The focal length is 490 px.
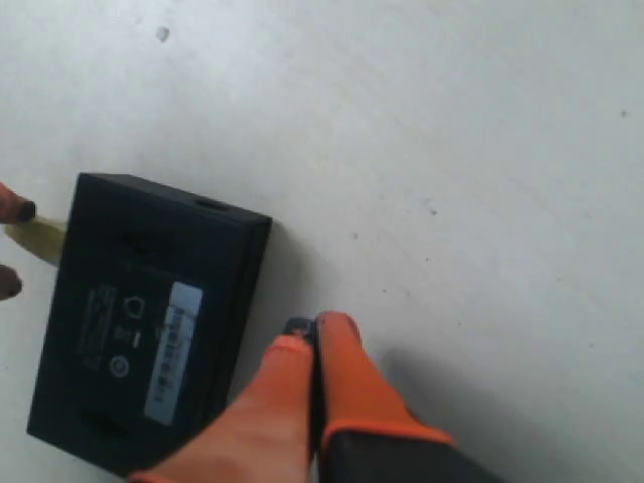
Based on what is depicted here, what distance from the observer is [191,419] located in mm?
131

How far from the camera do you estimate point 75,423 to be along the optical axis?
0.14 metres

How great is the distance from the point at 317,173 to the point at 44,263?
10.0 cm

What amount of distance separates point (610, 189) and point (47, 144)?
0.18m

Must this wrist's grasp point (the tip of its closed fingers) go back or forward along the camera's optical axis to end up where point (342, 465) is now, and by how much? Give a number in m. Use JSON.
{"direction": "back", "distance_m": 0.058}

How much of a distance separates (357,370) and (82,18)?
0.15 meters

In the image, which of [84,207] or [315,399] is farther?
[84,207]

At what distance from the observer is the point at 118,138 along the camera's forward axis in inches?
6.63

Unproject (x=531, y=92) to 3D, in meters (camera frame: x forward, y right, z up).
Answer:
(0.135, 0.057, 0.035)

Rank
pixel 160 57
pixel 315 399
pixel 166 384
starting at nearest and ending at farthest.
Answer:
1. pixel 315 399
2. pixel 166 384
3. pixel 160 57

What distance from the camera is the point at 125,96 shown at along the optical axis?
0.549 ft

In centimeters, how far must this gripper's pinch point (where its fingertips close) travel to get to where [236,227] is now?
3.7

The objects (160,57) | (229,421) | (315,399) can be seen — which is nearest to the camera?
(229,421)

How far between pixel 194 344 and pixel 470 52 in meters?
0.11

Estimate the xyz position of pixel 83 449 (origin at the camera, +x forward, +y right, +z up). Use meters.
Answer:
(0.140, -0.066, -0.064)

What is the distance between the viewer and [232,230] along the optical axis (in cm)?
12.6

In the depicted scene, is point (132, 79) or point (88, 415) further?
point (132, 79)

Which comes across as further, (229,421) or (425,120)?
(425,120)

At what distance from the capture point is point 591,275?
0.13 metres

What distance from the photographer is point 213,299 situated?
0.419 ft

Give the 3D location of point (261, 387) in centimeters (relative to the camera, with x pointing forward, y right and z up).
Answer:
(8.3, -1.0, -2.8)

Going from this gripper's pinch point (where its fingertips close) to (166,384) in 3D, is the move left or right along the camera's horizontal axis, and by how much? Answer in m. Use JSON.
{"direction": "left", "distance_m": 0.040}

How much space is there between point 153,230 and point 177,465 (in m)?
0.08

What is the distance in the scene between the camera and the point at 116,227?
0.436 ft

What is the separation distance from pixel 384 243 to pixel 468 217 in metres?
0.03

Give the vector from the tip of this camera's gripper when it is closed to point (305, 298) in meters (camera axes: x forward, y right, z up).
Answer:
(0.034, -0.004, 0.008)

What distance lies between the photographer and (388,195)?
0.15 m
